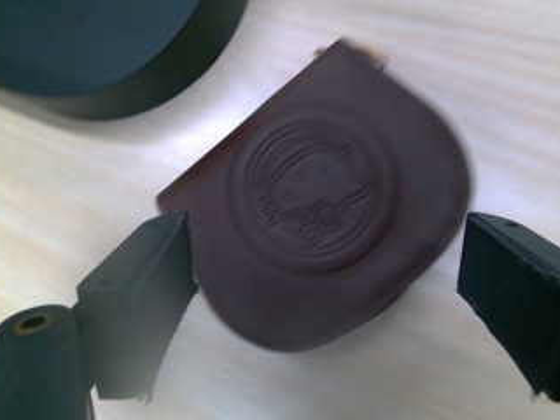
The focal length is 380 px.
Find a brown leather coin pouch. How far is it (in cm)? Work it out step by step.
Position in the image: (324, 196)
Opposite edges: (211, 303), (433, 111)
Apparent size = sqrt((433 - 211)^2 + (303 - 111)^2) = 294 px
Physical size: about 10.5 cm
Distance from the camera = focal length * physical size / apparent size = 380 * 10.5 / 294 = 13.6 cm
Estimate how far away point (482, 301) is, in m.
0.089
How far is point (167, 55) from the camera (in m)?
0.156
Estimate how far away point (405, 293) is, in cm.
15.3
